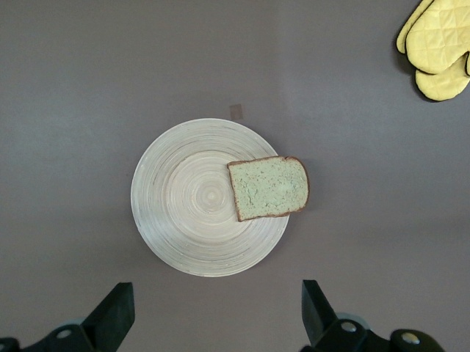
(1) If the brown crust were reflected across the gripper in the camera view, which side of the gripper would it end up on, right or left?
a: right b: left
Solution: b
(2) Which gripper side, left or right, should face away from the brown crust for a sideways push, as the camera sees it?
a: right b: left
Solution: b
